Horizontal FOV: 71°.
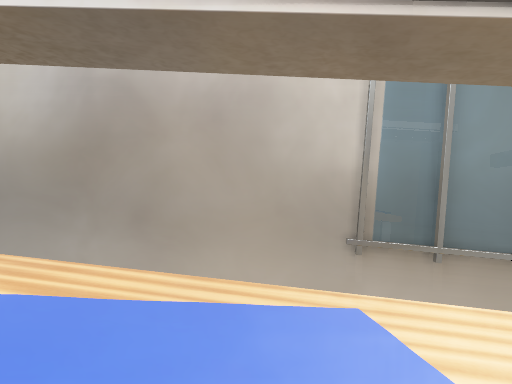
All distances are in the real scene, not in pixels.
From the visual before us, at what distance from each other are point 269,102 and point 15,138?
3.143 feet

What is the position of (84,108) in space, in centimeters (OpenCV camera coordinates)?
(-62.7, -30.5, 130.9)

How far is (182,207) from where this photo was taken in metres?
1.26

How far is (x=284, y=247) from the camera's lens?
1.22 m

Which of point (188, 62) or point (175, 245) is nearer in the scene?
point (188, 62)

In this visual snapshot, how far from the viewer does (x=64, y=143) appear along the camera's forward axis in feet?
4.32

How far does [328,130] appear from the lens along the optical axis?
120.6 cm

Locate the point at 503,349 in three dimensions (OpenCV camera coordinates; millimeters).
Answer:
(115, 73, 166)

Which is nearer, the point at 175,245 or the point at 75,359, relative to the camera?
the point at 75,359

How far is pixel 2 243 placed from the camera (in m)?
1.34

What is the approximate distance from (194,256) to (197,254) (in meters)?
0.01

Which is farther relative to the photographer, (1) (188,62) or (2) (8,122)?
(2) (8,122)

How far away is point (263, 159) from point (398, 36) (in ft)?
2.14

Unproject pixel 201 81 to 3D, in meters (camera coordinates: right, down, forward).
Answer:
(-0.192, -0.388, 1.259)

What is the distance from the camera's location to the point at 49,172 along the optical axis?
4.336ft

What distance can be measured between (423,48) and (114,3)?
0.57 m

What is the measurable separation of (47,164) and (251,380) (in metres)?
1.44

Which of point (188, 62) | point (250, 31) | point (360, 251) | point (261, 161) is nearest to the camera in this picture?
point (250, 31)

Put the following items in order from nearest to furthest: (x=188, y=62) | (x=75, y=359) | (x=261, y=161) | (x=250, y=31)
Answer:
(x=75, y=359) → (x=250, y=31) → (x=188, y=62) → (x=261, y=161)

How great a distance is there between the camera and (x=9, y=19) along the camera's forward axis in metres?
0.71

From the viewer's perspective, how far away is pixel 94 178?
1301mm

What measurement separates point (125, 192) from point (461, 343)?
1254 mm

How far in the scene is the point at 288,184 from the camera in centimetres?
121.9
